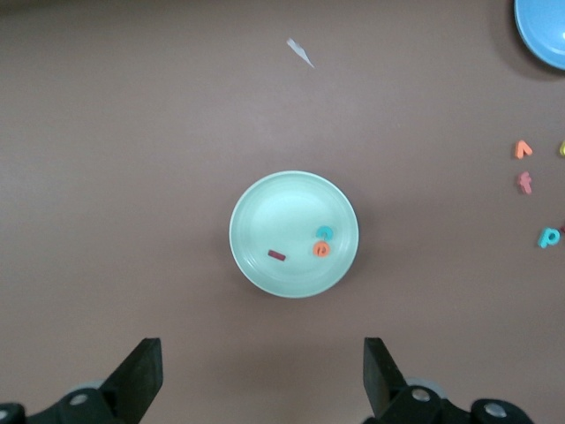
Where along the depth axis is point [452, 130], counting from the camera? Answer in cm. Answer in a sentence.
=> In this image, the depth of point [452, 130] is roughly 51.8 cm.
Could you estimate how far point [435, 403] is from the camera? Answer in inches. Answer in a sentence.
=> Point [435, 403] sits 3.9 in from the camera.
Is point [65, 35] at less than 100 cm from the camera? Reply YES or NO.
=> YES.
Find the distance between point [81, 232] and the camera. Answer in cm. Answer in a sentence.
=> The z-distance from the camera to point [81, 232] is 55.7 cm.
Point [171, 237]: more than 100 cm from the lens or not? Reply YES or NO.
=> NO.
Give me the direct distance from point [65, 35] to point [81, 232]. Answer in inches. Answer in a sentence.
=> The distance of point [65, 35] from point [81, 232] is about 11.9 in.
